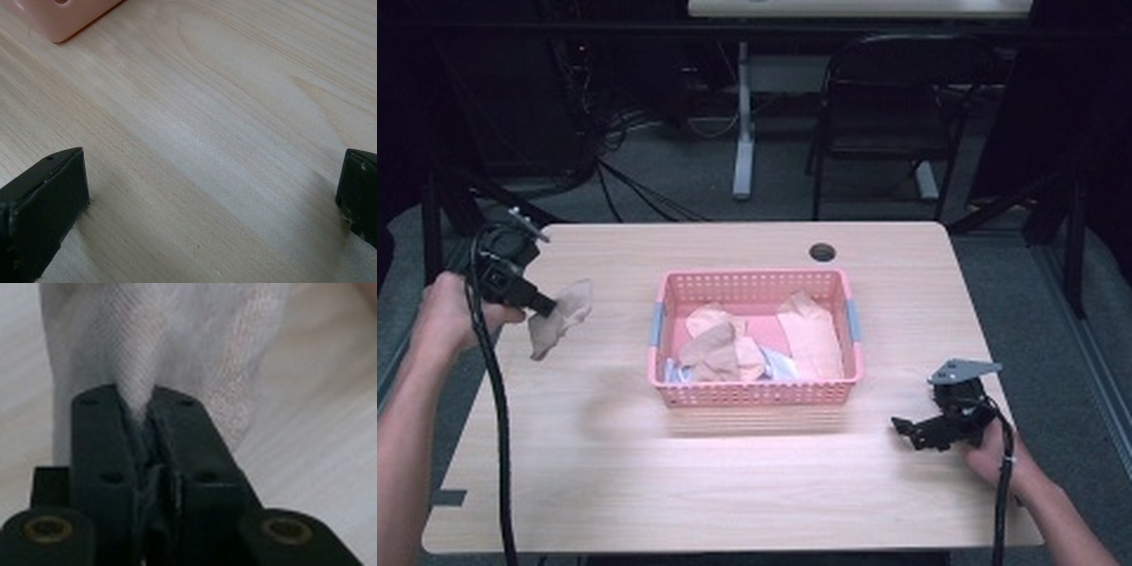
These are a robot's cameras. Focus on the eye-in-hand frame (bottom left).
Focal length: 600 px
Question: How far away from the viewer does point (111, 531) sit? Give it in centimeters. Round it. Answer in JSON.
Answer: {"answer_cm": 8}

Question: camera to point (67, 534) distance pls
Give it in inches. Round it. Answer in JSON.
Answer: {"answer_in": 3}

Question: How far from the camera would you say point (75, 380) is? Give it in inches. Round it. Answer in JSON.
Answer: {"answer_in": 5}

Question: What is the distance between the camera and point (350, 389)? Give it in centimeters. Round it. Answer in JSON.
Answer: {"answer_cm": 29}

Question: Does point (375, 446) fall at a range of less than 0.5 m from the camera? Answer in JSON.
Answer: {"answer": true}

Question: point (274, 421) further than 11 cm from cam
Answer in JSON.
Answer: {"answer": true}

